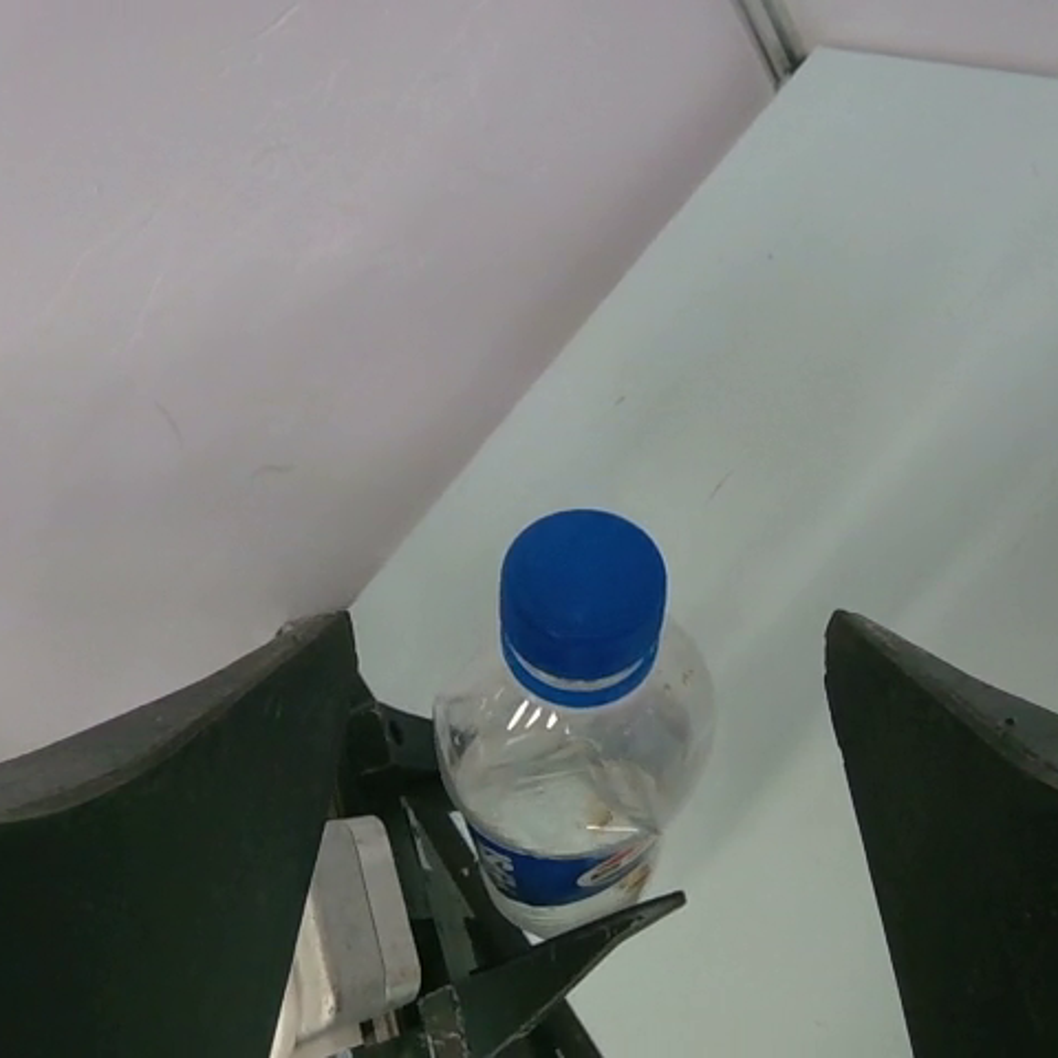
Measured across, the blue cap at column 580, row 574 comes to 1.2 inches.
The range from the camera to the blue cap at column 580, row 574 is 6.3 inches.
